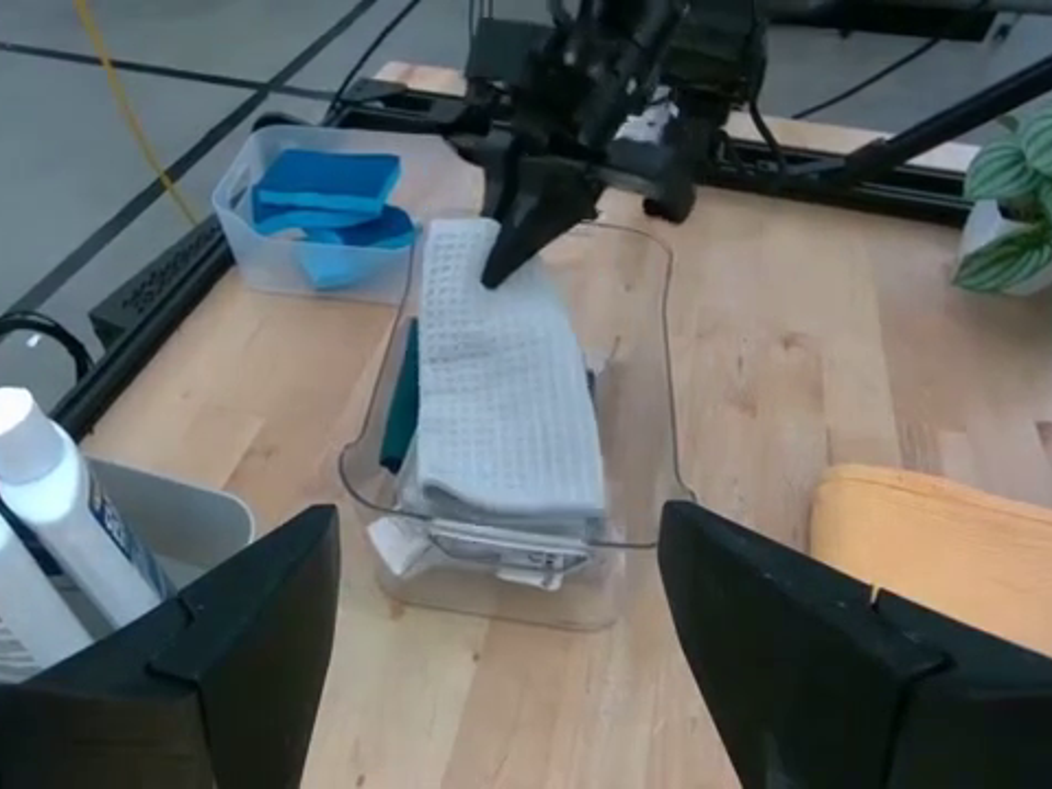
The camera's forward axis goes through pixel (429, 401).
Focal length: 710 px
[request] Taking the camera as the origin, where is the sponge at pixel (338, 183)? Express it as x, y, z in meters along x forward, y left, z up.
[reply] (0.577, 0.073, 0.178)
